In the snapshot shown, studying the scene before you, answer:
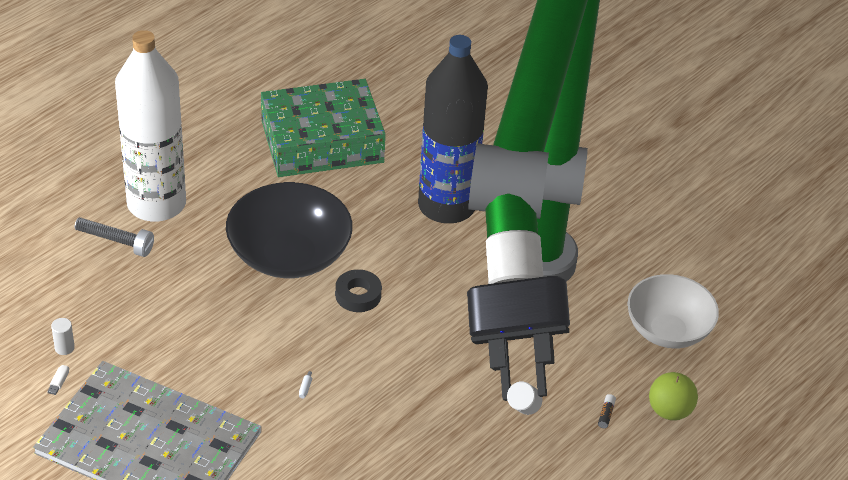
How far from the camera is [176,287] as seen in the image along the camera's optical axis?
2.512m

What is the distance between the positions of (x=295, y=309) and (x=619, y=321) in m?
0.459

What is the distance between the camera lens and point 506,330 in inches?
80.63

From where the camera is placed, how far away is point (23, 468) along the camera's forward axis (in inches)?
89.63

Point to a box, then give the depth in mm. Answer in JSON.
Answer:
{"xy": [322, 127], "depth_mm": 2675}

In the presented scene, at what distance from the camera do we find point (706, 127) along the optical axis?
110.71 inches

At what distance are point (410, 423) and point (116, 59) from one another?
874mm

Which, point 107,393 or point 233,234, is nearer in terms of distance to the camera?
point 107,393

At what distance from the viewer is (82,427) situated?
7.584 ft

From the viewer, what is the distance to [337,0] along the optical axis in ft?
9.823

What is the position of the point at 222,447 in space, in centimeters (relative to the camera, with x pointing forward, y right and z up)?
(230.0, -26.2, -27.0)

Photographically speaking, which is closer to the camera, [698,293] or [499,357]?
[499,357]

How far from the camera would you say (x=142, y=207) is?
101.80 inches

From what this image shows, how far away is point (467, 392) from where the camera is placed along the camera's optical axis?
2.403 m

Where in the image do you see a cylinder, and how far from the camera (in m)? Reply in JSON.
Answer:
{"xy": [63, 336], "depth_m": 2.386}

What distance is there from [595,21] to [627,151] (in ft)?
1.527

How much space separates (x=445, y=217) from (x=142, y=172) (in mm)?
449

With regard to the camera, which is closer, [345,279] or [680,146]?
[345,279]

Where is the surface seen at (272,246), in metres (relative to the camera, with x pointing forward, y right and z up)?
(2.573, -0.221, -0.009)
